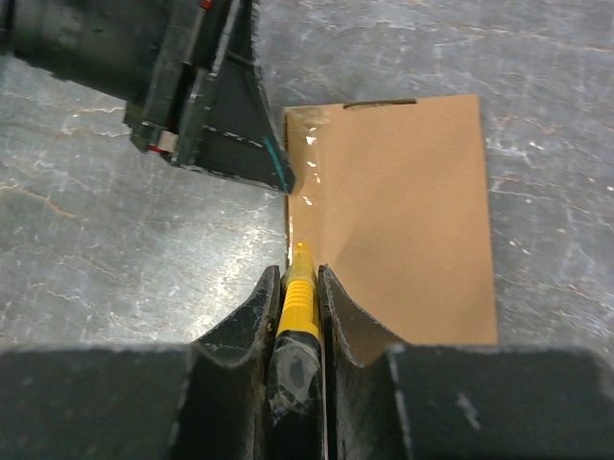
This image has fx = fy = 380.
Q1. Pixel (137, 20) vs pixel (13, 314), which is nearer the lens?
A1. pixel (137, 20)

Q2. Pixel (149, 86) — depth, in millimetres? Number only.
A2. 184

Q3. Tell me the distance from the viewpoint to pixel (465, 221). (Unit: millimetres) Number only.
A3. 242

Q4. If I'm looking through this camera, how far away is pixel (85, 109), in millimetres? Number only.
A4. 324

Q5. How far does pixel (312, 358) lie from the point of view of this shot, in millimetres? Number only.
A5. 85

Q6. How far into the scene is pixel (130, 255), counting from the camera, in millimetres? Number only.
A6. 306

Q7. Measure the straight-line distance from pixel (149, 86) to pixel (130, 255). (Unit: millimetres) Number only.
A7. 166

